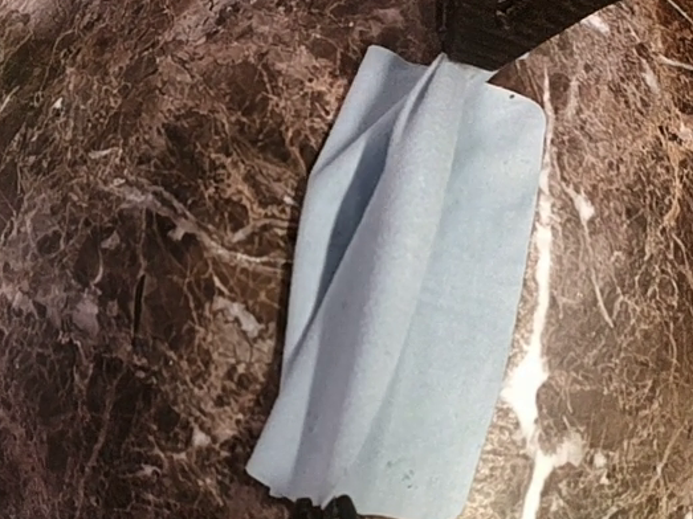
(1) what's the real distance point (130, 130) to point (184, 277)
A rough figure will do.
Solution: Around 5 cm, point to point.
(2) what is distance of point (428, 319) to the camera
A rough figure will do.
Solution: Point (428, 319) sits about 12 cm away.
(3) Find the real distance, not the image one, between point (428, 319) and point (43, 235). A rough figure will do.
Solution: About 13 cm, straight-line.
(4) how far apart point (84, 466) and point (293, 113)
A rough figure will do.
Solution: Approximately 13 cm.
(5) Give me the depth of point (130, 130). A rough figure will do.
Solution: About 13 cm.
(6) Work out how far point (84, 466) is from the camera's viewpoint. A rough figure will do.
Solution: Approximately 12 cm.
